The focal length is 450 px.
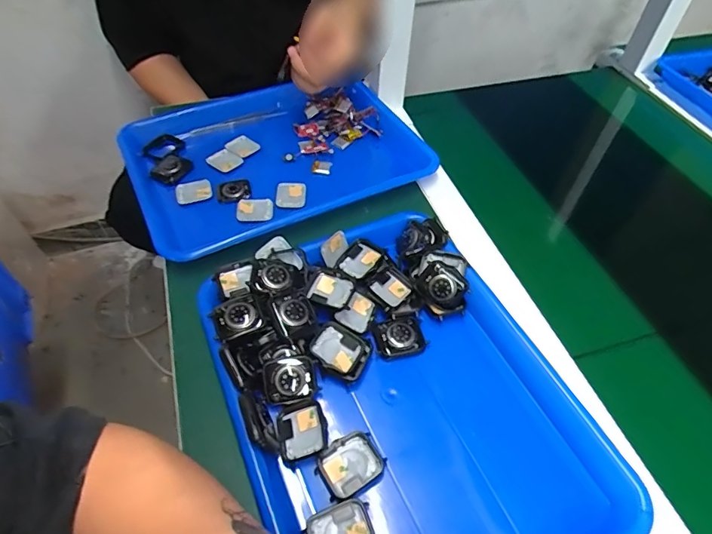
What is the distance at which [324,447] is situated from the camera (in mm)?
337

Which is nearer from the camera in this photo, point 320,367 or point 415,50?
point 320,367

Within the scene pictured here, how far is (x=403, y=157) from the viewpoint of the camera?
0.55m

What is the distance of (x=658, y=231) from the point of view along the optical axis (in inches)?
67.40

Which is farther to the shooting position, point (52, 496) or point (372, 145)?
point (372, 145)

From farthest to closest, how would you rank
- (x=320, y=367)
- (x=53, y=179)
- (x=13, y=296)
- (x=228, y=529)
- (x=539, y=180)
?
(x=53, y=179), (x=539, y=180), (x=13, y=296), (x=320, y=367), (x=228, y=529)

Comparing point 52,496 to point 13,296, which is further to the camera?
point 13,296

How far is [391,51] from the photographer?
562mm

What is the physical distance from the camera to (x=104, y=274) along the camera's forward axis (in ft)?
4.29

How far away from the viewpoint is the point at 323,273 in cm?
42.1

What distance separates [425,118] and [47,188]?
43.97 inches

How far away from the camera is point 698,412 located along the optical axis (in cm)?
42.7

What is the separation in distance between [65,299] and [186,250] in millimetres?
1078

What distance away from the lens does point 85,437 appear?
303 millimetres

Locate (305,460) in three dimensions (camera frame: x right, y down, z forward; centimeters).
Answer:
(-3.8, 14.6, 34.1)

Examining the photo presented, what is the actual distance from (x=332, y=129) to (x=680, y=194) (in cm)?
163.2

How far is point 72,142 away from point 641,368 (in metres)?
1.28

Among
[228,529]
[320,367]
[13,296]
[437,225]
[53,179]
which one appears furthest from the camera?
[53,179]

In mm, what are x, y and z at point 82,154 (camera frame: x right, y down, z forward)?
(-709, -292, 1169)

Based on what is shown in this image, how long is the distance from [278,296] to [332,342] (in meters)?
0.06

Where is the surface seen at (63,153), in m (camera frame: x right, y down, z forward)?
(-0.757, -0.294, 1.168)

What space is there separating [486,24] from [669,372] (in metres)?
1.12

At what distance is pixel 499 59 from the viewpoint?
4.504 ft
